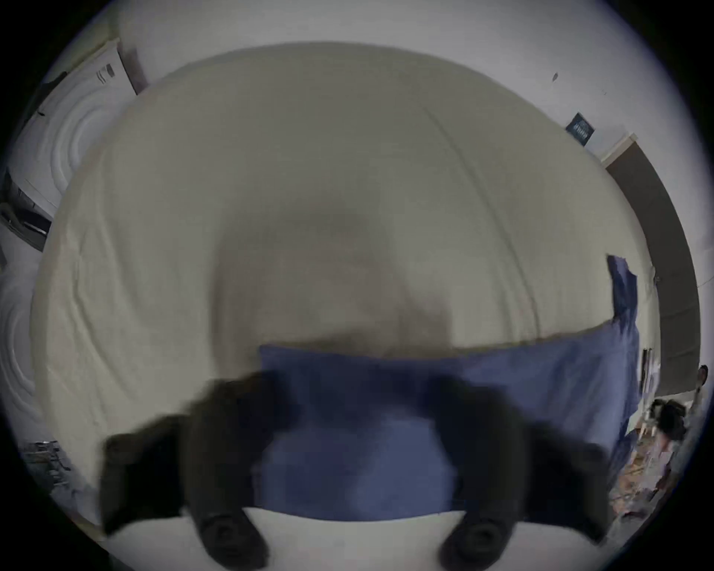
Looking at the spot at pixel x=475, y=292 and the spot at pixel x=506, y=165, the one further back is the spot at pixel x=506, y=165.
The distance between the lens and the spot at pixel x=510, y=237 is 15.1 cm.
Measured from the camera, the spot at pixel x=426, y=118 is 18.5 cm away.
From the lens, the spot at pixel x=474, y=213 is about 15.1 cm away.
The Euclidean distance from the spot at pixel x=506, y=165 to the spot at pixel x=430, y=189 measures 14.0 cm.
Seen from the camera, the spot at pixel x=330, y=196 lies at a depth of 13.9 cm.
